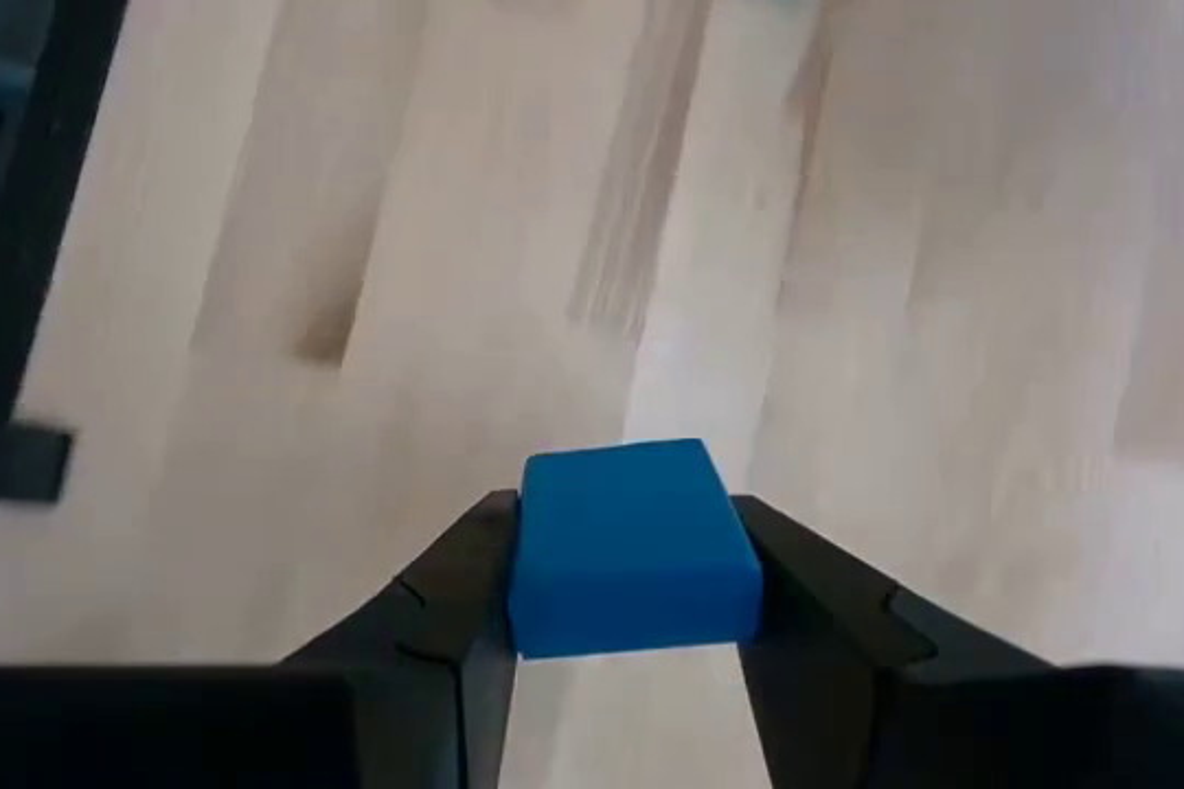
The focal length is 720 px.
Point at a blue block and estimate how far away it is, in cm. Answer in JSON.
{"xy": [636, 570], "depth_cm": 8.0}
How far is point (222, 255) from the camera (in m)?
0.223
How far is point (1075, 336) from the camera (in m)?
0.263
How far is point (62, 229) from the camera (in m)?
0.217
